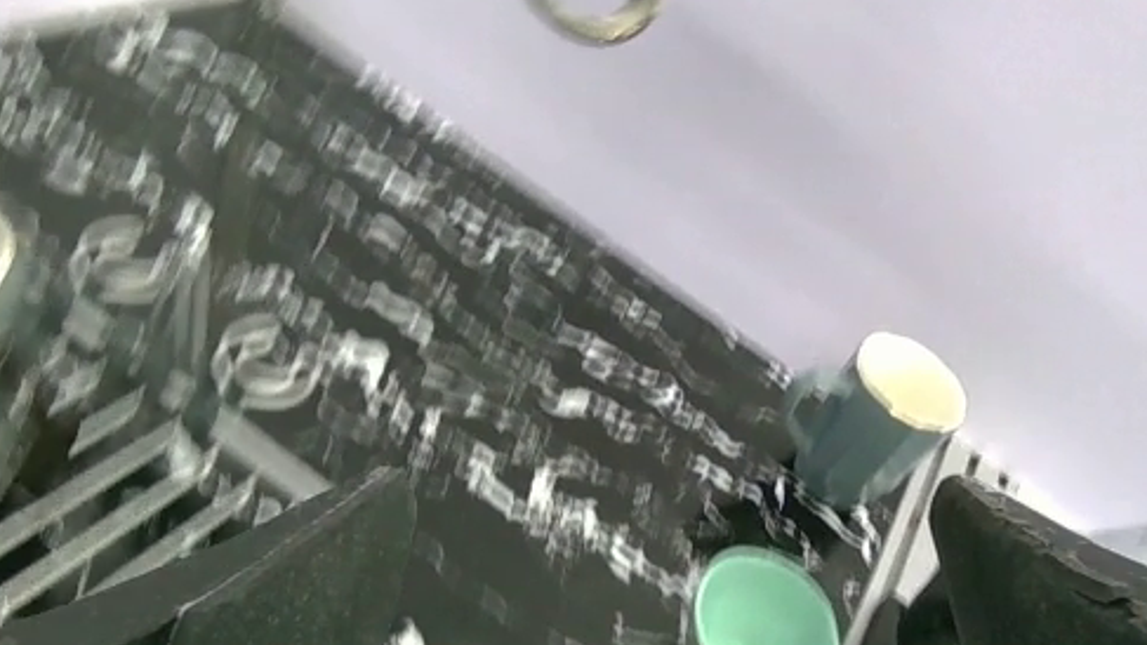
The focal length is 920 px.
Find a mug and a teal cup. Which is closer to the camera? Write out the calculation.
Mug: pixel (882, 413), depth ≈ 58.9 cm
Teal cup: pixel (761, 643), depth ≈ 52.5 cm
Comparison: 52.5 < 58.9
Closer: teal cup
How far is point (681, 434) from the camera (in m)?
0.652
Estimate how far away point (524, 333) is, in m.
0.653
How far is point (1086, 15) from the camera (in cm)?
58.9
